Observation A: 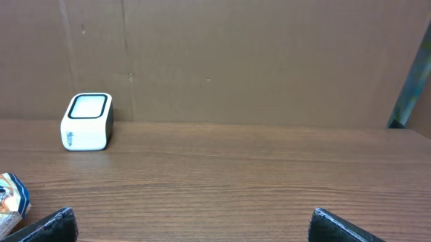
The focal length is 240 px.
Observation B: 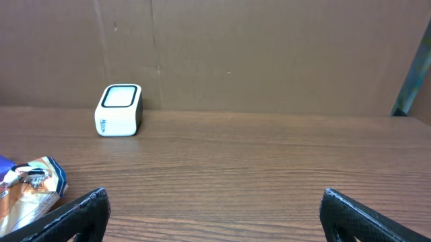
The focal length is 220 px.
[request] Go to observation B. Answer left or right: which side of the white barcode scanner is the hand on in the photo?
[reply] right
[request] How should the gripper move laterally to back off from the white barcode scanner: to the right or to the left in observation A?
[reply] right
